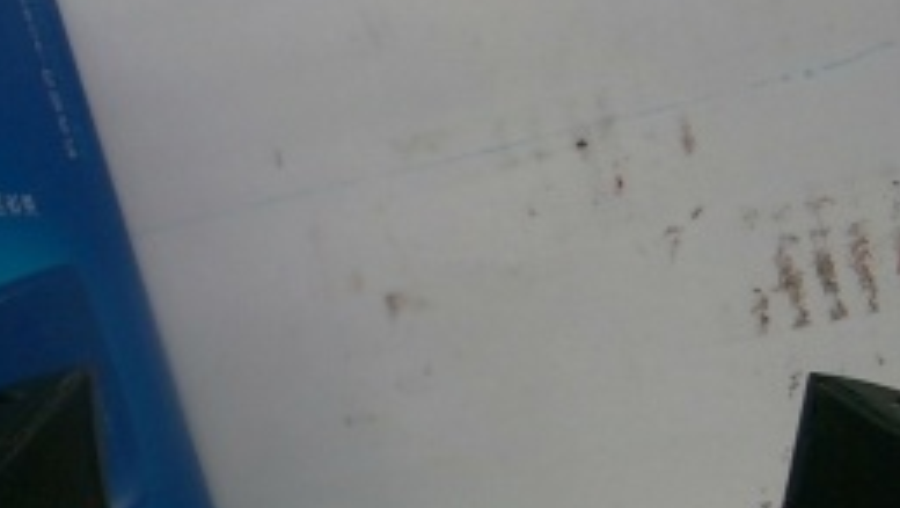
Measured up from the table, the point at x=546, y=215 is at 0.000 m.
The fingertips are 0.134 m off the table.
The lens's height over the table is 0.244 m.
